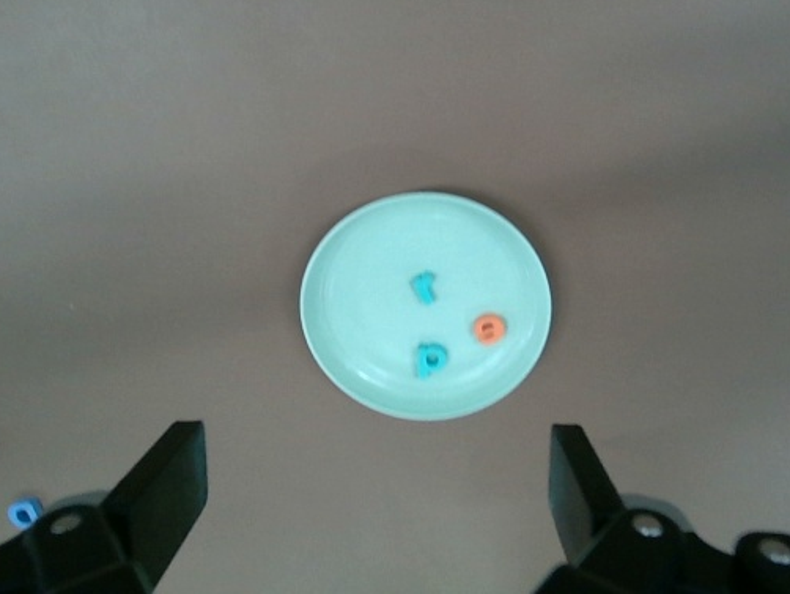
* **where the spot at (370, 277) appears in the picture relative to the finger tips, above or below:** above
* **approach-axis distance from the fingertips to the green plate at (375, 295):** 33.4 cm
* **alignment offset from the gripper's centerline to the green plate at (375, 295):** left 2.6 cm; down 4.2 cm
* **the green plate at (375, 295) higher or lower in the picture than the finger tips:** higher
